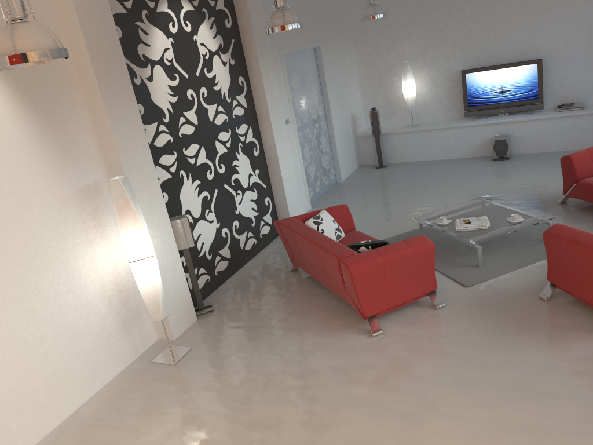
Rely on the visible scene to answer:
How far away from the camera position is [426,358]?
163 inches

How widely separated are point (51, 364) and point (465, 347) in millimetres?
3372

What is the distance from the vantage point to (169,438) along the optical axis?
3820mm

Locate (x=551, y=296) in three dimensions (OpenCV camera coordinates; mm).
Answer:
(2325, 673, 4681)

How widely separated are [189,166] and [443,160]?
573 centimetres

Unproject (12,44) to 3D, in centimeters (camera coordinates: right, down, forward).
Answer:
(-139, -87, 252)

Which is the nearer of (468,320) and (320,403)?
(320,403)

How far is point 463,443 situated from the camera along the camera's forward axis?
326 cm

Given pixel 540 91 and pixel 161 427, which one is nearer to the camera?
pixel 161 427

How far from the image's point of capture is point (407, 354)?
4255 mm

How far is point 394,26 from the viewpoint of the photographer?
996 cm

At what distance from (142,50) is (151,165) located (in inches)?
46.8

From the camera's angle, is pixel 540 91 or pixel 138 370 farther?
pixel 540 91

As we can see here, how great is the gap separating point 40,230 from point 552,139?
27.1 ft

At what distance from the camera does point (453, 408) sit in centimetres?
357

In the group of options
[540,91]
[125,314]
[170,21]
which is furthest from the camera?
[540,91]

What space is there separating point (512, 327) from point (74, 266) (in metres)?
3.76

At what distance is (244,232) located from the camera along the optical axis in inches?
265

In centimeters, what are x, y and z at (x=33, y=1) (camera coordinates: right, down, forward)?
(-209, -175, 407)

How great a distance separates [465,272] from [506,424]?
224cm

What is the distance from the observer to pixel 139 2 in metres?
5.10

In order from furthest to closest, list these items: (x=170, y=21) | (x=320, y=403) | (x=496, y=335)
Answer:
(x=170, y=21), (x=496, y=335), (x=320, y=403)

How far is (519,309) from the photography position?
15.0 feet
